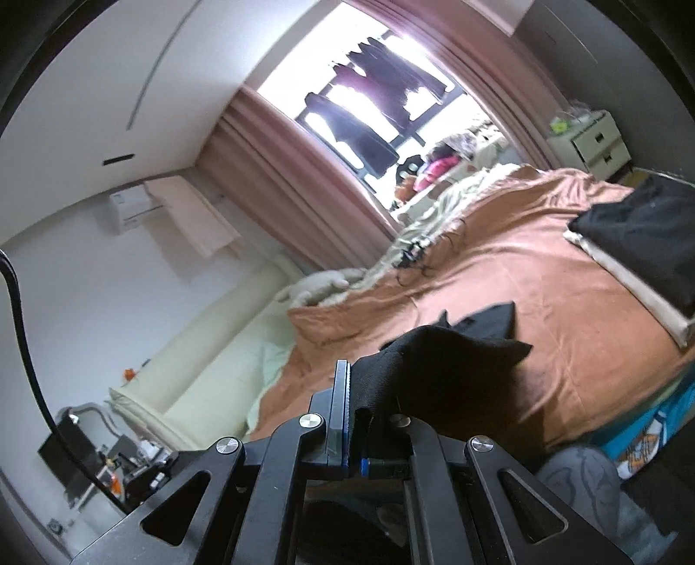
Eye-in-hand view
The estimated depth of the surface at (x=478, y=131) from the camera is 1552 millimetres.
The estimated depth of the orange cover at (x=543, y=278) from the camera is 476 millimetres.
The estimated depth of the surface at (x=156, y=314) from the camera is 1349 millimetres.
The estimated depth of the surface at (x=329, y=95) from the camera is 1987 millimetres.
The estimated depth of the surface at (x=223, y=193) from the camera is 2173 millimetres.
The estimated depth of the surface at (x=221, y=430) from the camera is 1147 millimetres.
